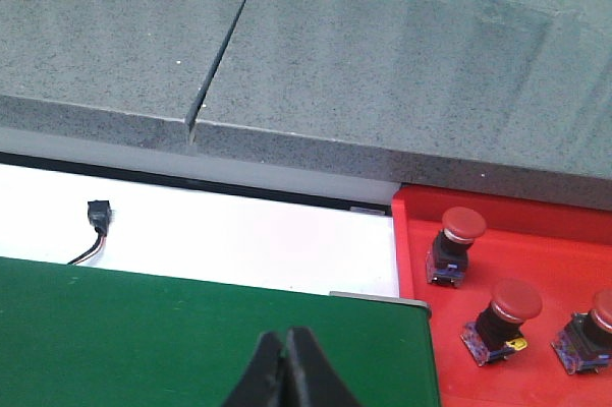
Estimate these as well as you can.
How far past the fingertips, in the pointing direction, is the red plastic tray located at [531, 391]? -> 25 cm
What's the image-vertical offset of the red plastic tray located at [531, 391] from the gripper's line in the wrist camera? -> Down: 20 cm
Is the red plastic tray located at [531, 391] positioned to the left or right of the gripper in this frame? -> Right
